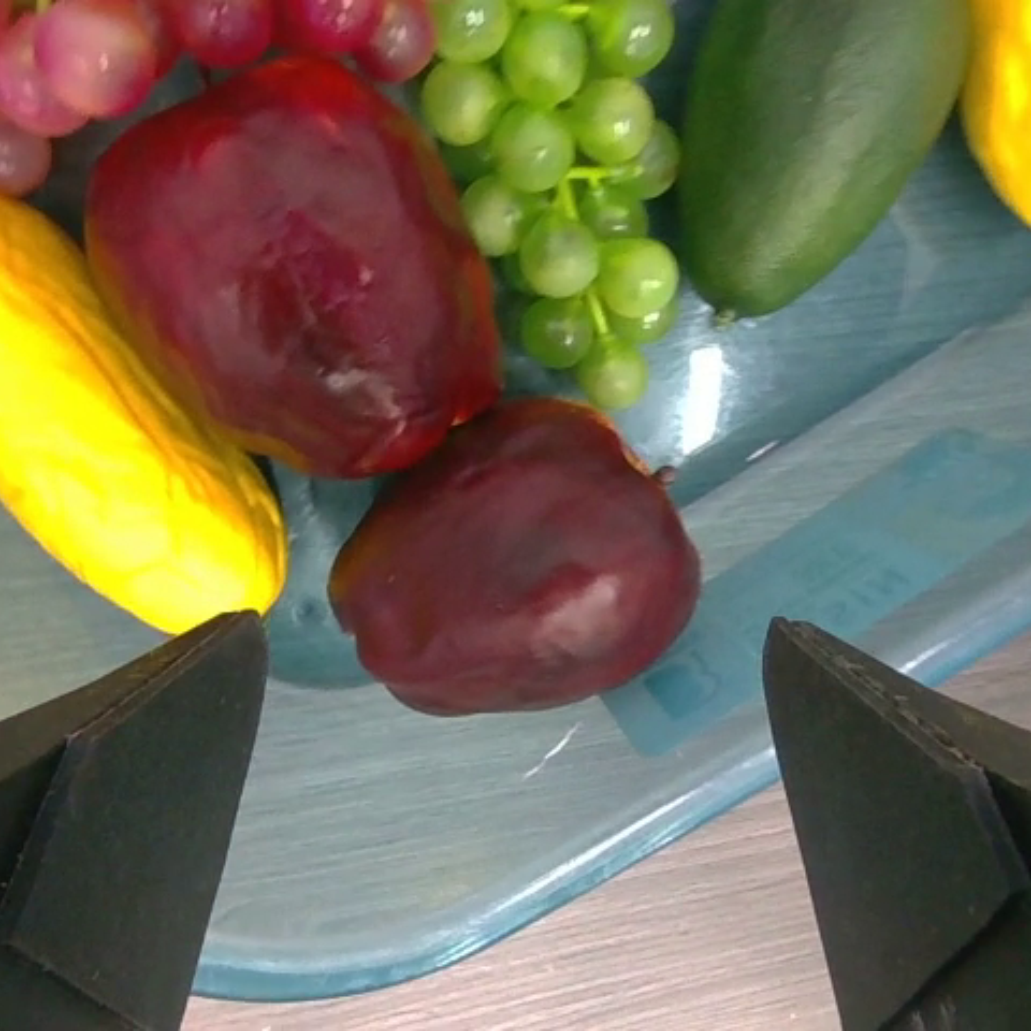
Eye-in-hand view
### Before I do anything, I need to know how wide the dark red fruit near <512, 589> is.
Roughly 7.5cm.

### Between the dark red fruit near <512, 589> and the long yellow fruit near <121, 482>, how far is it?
Roughly 8.5cm.

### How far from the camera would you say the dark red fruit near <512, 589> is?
Roughly 19.3cm.

